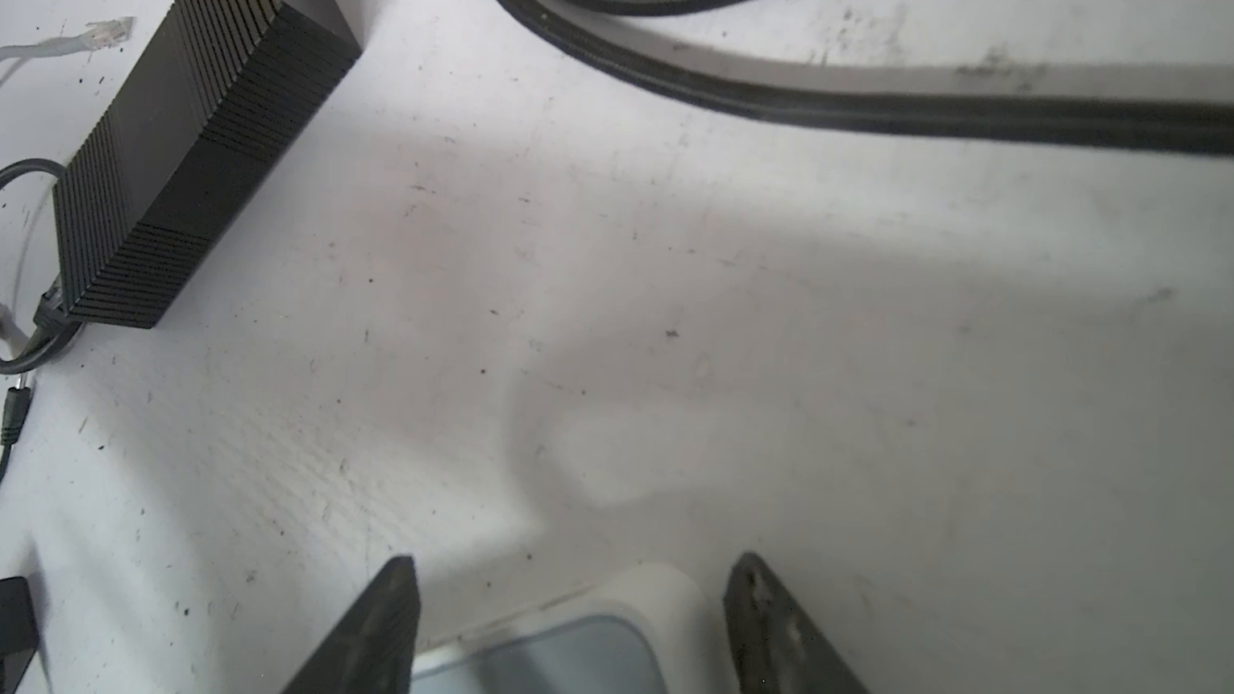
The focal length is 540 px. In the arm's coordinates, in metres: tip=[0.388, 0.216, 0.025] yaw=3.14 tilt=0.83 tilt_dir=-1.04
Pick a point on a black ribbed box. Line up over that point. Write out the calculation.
Black ribbed box: at (251, 51)
Spot straight below the gripper: (615, 558)
Gap right in the image ≈ -0.104 m
Gap up in the image ≈ 0.126 m
Image right, in the arm's axes = (cos(yaw), sin(yaw)) = (cos(3.14), sin(3.14)) = (-1.000, 0.002)
Image up, in the arm's axes = (-sin(yaw), cos(yaw)) = (-0.002, -1.000)
Move = gap right × image right + gap up × image up = -0.104 × (-1.000, 0.002) + 0.126 × (-0.002, -1.000) = (0.104, -0.126) m
Target = tip + move = (0.388, 0.216) + (0.104, -0.126) = (0.492, 0.090) m
Distance to move = √(0.104² + (-0.126)²) = 0.163 m
Lined up already (within 0.02 m)? 0.163 ≥ 0.02, so no
